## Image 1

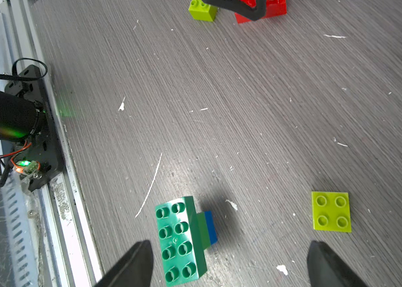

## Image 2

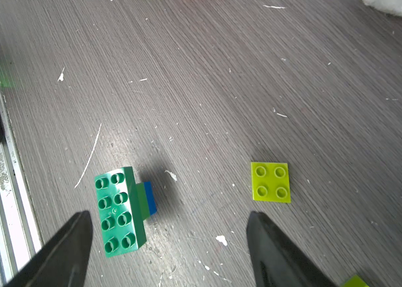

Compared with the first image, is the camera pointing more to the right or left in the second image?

Right

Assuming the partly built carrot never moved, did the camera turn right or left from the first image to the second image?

Right

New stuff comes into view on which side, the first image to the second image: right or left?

Right

